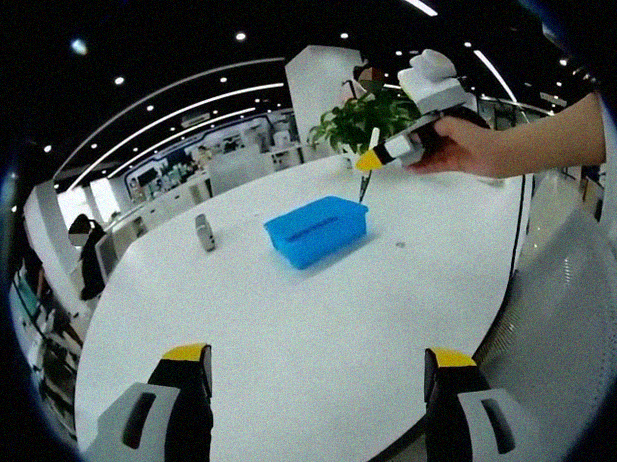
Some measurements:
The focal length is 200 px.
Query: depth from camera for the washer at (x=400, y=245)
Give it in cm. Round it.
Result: 34 centimeters
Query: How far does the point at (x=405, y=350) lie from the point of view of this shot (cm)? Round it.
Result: 19 centimeters
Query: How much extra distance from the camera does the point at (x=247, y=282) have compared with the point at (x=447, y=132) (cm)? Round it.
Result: 17 centimeters
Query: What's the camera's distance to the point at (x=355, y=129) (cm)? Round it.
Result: 59 centimeters
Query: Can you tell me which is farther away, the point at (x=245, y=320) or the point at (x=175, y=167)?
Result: the point at (x=175, y=167)
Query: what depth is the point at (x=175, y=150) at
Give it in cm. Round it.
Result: 338 centimeters
